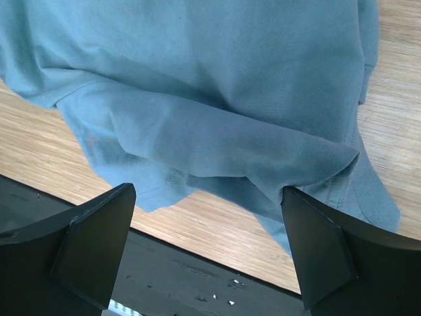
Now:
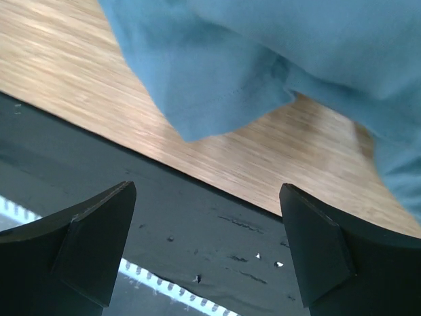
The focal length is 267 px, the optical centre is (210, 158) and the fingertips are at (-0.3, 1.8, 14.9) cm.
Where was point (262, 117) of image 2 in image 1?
[191, 196]
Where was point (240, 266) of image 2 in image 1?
[203, 306]
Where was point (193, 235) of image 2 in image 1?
[165, 282]
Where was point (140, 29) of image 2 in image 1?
[99, 150]
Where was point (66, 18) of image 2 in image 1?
[63, 139]
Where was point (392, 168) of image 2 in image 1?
[275, 230]
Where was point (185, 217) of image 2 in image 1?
[157, 268]
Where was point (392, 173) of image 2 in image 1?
[276, 233]
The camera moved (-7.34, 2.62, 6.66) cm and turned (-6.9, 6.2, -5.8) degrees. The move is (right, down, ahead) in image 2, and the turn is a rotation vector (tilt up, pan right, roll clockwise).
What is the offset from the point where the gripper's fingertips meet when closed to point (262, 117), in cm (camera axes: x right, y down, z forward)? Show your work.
In image 1: (191, 196)
Lens distortion: small
With the camera's turn undone = (191, 196) rotated by (6.9, -6.2, 5.8) degrees = (160, 160)
Shift in x = 160 − 262 = -102 px
Pixels from centre = 160 − 210 = -50 px
Depth = (focal length × move right − pixels from centre × move ahead) ÷ shift = (267 × (-7.34) − (-50) × 6.66) ÷ (-102) = (-1959.78 − (-333)) ÷ (-102) = -1626.78 ÷ (-102) = 15.9 cm
Right of the camera = (x − centre x) × depth ÷ focal length = (262 − 210) × 15.9 ÷ 267 = 3.1 cm
Down from the camera = (y − centre y) × depth ÷ focal length = (117 − 158) × 15.9 ÷ 267 = -2.4 cm
From the fingertips = (right, down, depth) − fingertips = (3.1, -2.4, 15.9) − (-0.3, 1.8, 14.9) = (3.4, -4.2, 1.0) cm
Would closing now pinch that exact spot? no
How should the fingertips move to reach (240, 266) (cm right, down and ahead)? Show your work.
In image 1: (203, 306)
Lens distortion: small
With the camera's turn undone = (203, 306) rotated by (6.9, -6.2, 5.8) degrees = (162, 265)
Shift in x = 162 − 240 = -78 px
Pixels from centre = 162 − 210 = -48 px
Depth = (focal length × move right − pixels from centre × move ahead) ÷ shift = (267 × (-7.34) − (-48) × 6.66) ÷ (-78) = (-1959.78 − (-319.68)) ÷ (-78) = -1640.1 ÷ (-78) = 21.0 cm
Right of the camera = (x − centre x) × depth ÷ focal length = (240 − 210) × 21.0 ÷ 267 = 2.4 cm
Down from the camera = (y − centre y) × depth ÷ focal length = (266 − 158) × 21.0 ÷ 267 = 8.5 cm
From the fingertips = (right, down, depth) − fingertips = (2.4, 8.5, 21.0) − (-0.3, 1.8, 14.9) = (2.7, 6.7, 6.1) cm
Would closing now pinch that exact spot? no
